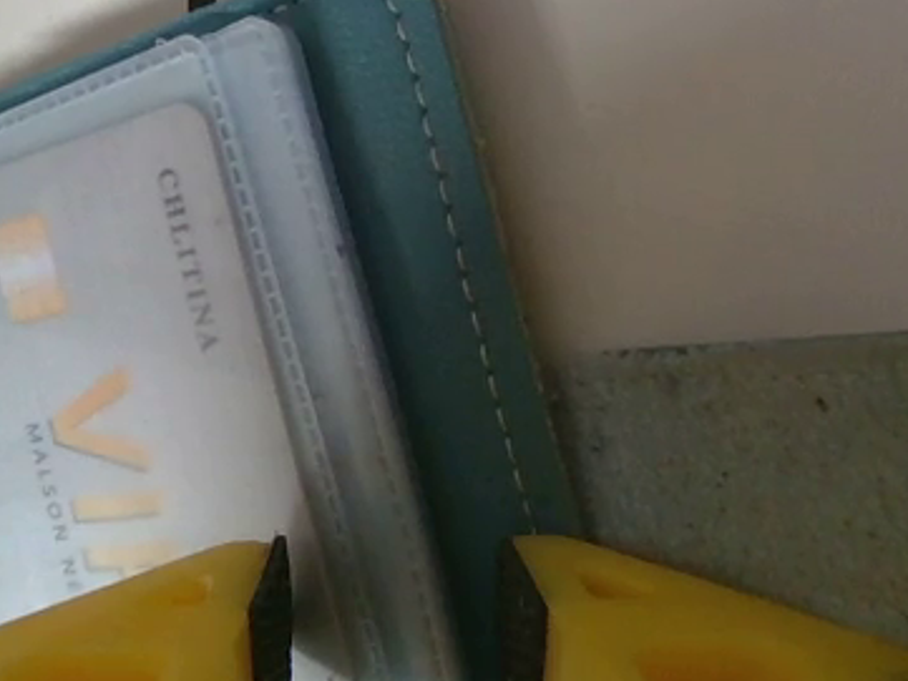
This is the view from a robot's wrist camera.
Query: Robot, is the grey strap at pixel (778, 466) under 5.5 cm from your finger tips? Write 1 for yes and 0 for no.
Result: 1
